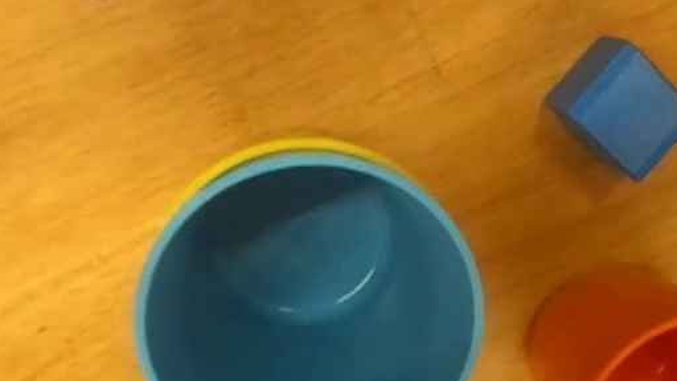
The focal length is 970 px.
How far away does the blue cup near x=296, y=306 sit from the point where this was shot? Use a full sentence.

From the lens, the blue cup near x=296, y=306 is about 311 millimetres away.

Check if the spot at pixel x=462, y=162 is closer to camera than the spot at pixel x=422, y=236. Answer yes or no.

no

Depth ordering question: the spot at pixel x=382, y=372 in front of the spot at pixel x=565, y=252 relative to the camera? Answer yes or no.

yes

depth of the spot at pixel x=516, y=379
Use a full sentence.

Looking through the camera, the spot at pixel x=516, y=379 is about 339 millimetres away.

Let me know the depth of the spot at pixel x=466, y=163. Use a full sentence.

The spot at pixel x=466, y=163 appears at a camera distance of 321 millimetres.

